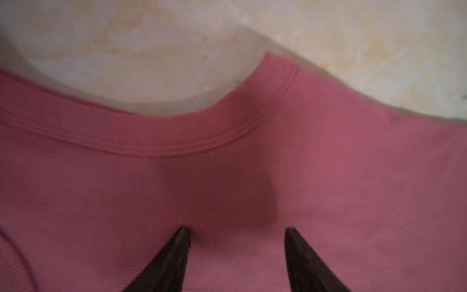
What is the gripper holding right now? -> Nothing clearly; its fingers look open.
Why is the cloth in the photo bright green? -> It isn't green; it's pinkish red.
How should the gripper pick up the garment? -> Pinch a fold of fabric and lift gently.
Which vertical way does the arm shift, in its camera's picture, to aim straight at the neckline near (202,149)? -> up
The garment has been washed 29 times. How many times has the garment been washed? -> The garment has been washed 29 times.
lateral delta fingertips to the neckline near (202,149)
(Unit: mm) Count right as positive. -> -19
